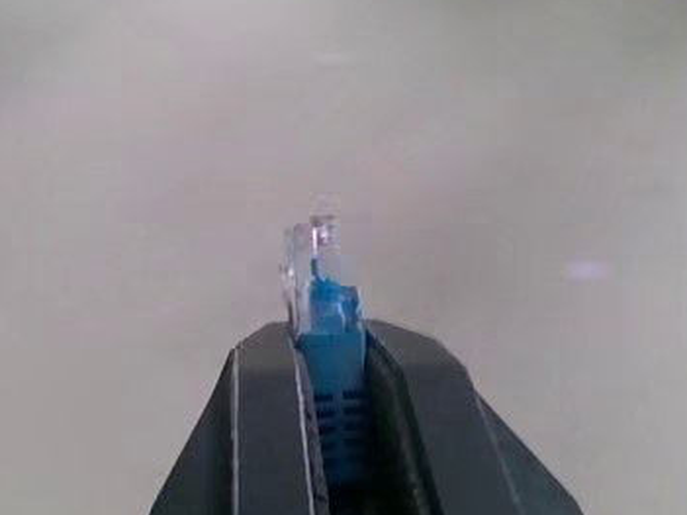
The depth of the surface at [269, 506] is 5.9 centimetres.
Going straight from the surface at [269, 506] to the surface at [290, 335] covers 3.2 centimetres.
Measured in 3D, the distance from the surface at [370, 482] to the surface at [447, 408] is 1.0 centimetres.
The surface at [339, 316] sits 8.8 centimetres from the camera.
